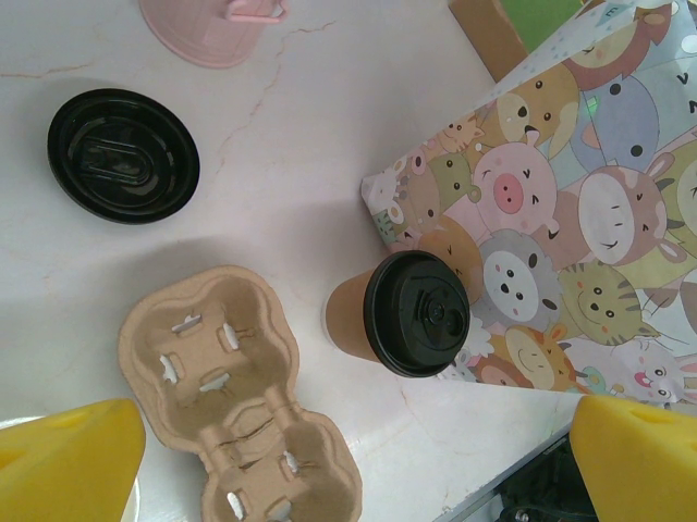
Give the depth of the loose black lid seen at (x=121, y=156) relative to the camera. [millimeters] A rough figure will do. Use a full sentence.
The loose black lid seen at (x=121, y=156) appears at a camera distance of 287 mm.
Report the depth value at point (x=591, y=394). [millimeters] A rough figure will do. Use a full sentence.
Point (x=591, y=394) appears at a camera distance of 281 mm.
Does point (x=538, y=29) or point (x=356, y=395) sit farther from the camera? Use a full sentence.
Checking point (x=538, y=29) against point (x=356, y=395), the farther from the camera turns out to be point (x=538, y=29).
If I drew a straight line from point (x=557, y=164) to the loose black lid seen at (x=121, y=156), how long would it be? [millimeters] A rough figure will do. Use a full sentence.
In the real scene, point (x=557, y=164) and the loose black lid seen at (x=121, y=156) are separated by 276 mm, point to point.
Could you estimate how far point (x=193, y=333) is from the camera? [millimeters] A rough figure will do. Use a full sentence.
The camera is separated from point (x=193, y=333) by 298 mm.
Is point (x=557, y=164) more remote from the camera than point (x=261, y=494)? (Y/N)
N
